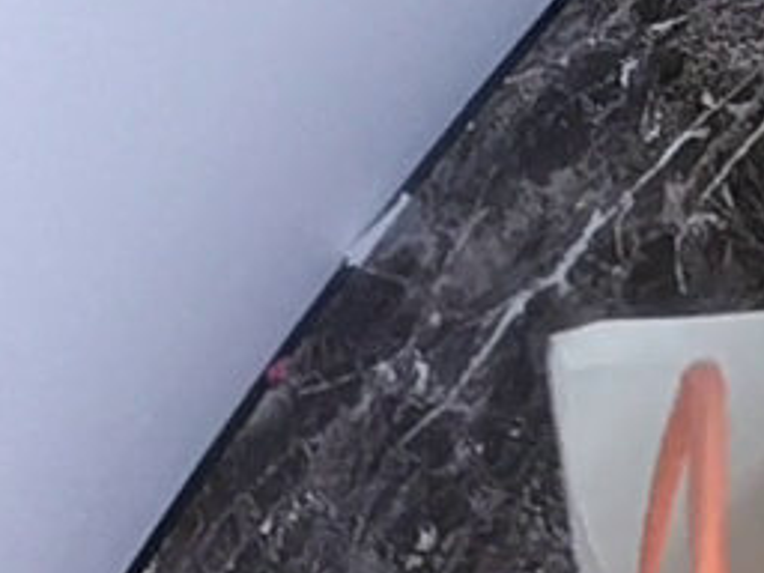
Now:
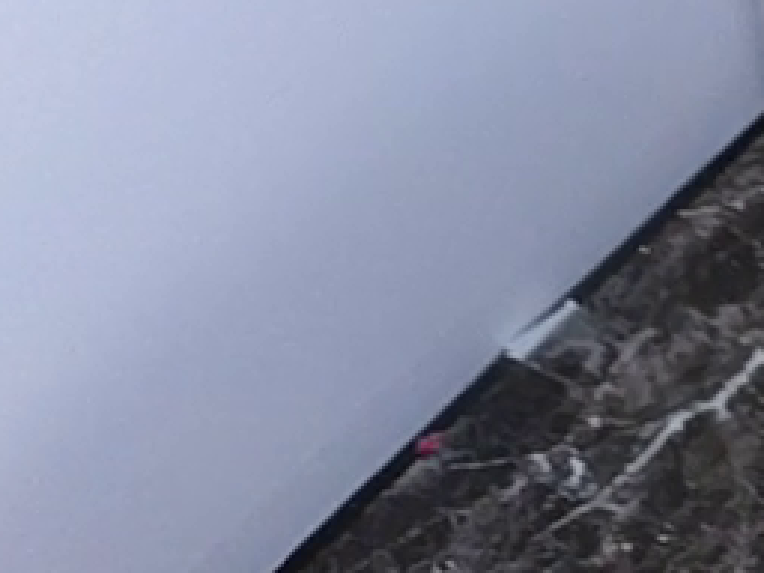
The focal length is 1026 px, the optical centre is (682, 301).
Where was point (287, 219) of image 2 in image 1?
[75, 174]
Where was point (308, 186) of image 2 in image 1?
[90, 135]
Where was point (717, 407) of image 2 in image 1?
[557, 281]
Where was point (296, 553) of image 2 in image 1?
[168, 512]
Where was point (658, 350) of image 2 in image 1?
[492, 231]
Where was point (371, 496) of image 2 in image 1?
[228, 439]
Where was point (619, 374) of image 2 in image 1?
[455, 263]
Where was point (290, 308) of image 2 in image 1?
[99, 265]
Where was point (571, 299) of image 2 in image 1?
[404, 192]
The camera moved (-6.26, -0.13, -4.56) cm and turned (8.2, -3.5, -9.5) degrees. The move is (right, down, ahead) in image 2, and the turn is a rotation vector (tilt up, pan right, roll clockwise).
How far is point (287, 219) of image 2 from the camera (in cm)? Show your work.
Match in image 1: (75, 174)
Lens distortion: too large to triangulate
Estimated depth ≈ 56.7 cm
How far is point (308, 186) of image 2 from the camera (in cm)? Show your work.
Match in image 1: (90, 135)
Lens distortion: too large to triangulate
Estimated depth ≈ 57.2 cm
